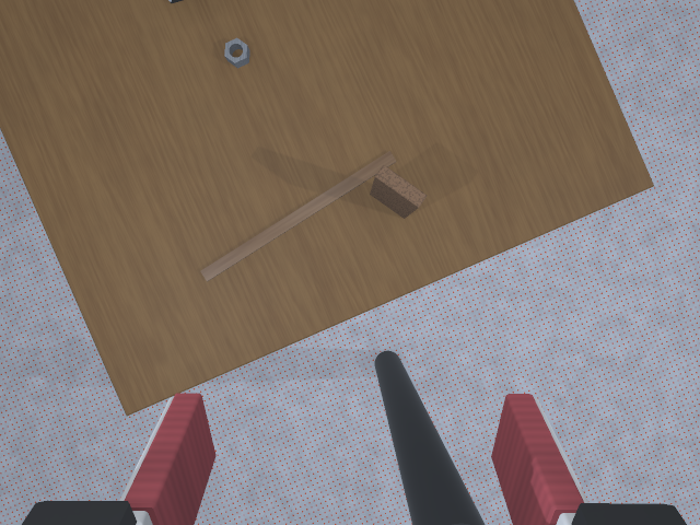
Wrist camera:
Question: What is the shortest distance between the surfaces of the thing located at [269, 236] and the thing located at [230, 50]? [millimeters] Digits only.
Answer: 179

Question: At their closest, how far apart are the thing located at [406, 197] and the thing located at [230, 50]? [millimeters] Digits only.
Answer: 211

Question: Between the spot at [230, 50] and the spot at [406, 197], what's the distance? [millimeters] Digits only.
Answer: 287

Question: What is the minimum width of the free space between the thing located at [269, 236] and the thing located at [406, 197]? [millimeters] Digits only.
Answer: 11

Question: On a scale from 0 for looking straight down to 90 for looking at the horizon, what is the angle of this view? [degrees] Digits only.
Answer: 0

